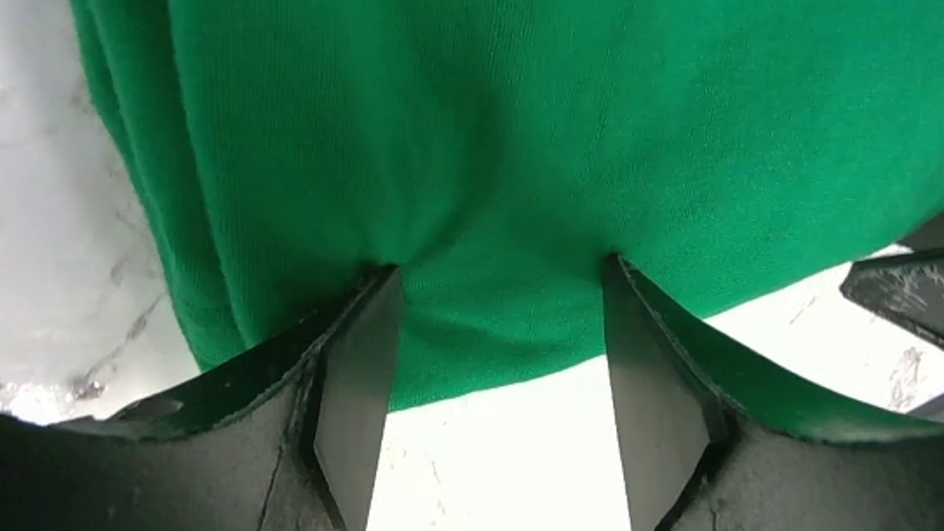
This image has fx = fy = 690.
Need depth of the green cloth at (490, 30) from the camera. Answer in centimeters. Roughly is fine. Answer: 12
